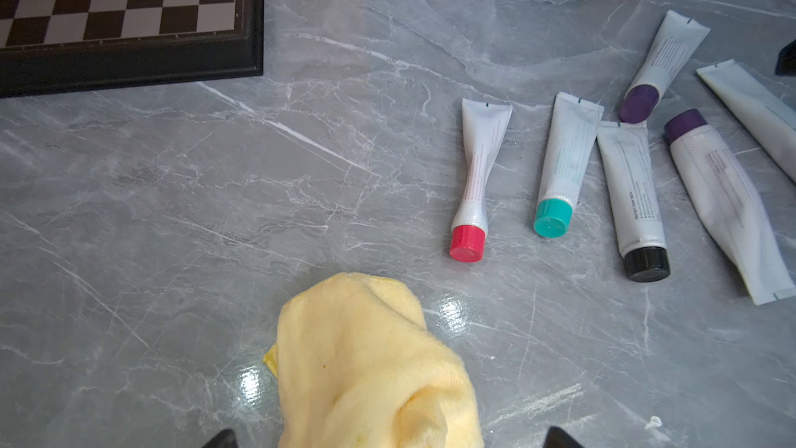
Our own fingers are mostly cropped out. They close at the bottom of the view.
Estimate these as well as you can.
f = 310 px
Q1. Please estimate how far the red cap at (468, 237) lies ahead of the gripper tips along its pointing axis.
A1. About 17.0 centimeters along the axis.

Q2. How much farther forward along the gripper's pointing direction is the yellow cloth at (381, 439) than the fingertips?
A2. Roughly 6.2 centimeters.

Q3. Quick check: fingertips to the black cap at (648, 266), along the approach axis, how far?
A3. 16.6 centimeters ahead.

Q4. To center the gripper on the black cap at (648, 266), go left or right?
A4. Right, I think.

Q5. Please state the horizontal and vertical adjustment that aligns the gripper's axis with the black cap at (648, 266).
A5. You'd move 20.7 centimeters right and 2.5 centimeters down.

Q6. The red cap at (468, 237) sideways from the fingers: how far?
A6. About 5.9 centimeters right.

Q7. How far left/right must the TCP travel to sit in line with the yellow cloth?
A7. It comes to 0.8 centimeters left.

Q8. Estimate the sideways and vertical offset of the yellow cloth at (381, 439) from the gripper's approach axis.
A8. It's 0.8 centimeters left and 8.2 centimeters down.

